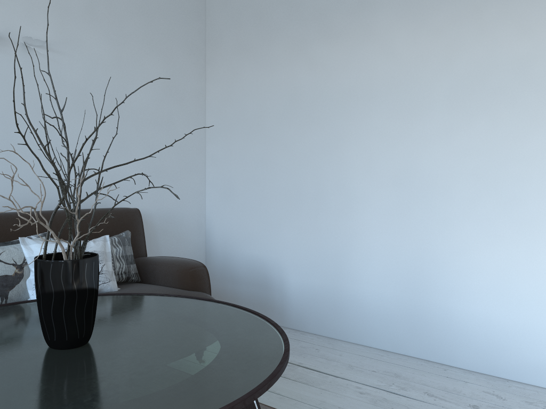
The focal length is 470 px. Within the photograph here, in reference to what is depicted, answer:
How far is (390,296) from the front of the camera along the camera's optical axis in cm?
279

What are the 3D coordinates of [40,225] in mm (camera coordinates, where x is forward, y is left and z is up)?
(2391, 1177, -60)

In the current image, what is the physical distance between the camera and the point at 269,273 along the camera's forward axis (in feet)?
10.9

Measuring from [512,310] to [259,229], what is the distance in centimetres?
167

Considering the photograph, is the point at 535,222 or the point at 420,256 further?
the point at 420,256

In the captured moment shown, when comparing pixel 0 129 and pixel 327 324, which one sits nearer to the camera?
pixel 0 129

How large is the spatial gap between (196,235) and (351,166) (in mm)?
1356

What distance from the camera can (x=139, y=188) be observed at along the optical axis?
316 centimetres

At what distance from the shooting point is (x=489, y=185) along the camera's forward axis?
243cm

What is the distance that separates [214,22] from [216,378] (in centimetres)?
299

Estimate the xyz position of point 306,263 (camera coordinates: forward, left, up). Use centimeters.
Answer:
(313, -22, -33)

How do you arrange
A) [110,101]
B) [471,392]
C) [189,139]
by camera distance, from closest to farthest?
1. [471,392]
2. [110,101]
3. [189,139]

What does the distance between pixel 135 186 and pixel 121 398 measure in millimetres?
2218

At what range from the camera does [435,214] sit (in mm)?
2607

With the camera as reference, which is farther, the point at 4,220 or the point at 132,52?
the point at 132,52

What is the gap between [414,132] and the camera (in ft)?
8.71

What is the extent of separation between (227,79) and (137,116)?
749mm

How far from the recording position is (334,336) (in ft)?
9.93

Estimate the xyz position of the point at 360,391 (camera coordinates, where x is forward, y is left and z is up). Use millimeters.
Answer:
(2263, -420, -855)

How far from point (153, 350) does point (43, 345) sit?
0.34m

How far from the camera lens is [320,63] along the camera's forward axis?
300 cm

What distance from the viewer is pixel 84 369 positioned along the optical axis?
124 centimetres

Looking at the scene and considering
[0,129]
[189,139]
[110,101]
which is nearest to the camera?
[0,129]
